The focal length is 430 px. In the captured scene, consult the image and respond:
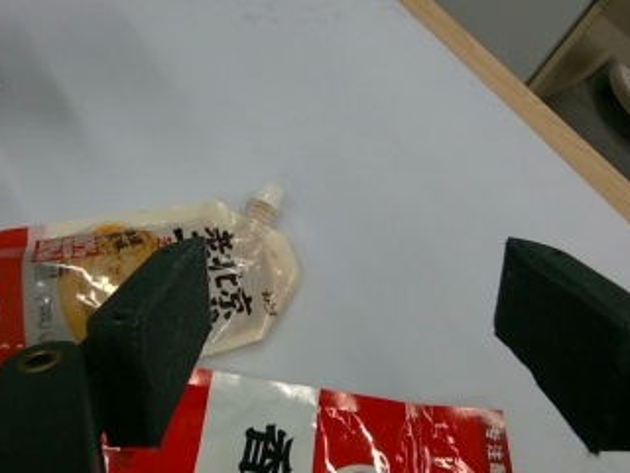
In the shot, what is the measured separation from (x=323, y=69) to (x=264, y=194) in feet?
0.544

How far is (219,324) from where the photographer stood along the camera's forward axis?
231 mm

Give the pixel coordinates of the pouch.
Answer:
[126,274]

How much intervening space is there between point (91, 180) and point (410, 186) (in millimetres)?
220

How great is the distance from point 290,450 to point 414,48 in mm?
380

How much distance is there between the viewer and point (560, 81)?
1.512m

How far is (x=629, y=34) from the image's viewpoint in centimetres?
114.4

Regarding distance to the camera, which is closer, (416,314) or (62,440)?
(62,440)

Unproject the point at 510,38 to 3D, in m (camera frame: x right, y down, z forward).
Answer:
(0.626, -0.633, 1.355)

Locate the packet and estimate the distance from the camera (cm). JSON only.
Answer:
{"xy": [343, 434], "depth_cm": 21.9}

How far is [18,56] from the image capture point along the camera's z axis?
298mm

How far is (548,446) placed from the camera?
0.246m

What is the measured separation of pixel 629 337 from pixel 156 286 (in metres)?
0.077

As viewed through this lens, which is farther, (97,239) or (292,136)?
(292,136)

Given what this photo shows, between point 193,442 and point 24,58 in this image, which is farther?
point 24,58

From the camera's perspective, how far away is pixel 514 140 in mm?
387

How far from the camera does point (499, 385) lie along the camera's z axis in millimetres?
258

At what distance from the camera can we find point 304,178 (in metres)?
0.304

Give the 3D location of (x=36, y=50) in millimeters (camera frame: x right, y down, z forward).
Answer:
(-200, -134, 305)
